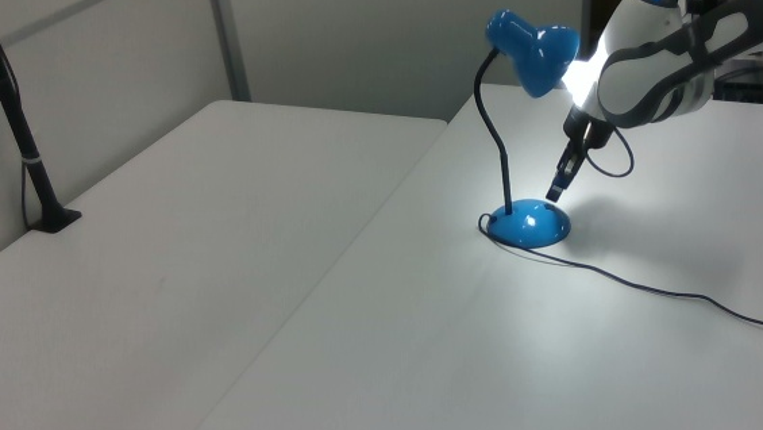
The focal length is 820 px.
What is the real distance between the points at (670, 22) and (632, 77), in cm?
13.1
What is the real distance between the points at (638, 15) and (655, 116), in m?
0.148
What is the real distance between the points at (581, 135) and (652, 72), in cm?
22.7
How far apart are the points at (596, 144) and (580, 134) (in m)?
0.030
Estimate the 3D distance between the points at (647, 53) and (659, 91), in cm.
5.0
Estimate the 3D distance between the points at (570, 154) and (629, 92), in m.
0.224
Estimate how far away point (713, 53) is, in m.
0.985
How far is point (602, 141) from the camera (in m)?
1.265
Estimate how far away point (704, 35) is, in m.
0.986
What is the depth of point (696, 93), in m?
1.116
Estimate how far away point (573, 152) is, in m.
1.279
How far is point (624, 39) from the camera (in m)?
1.143
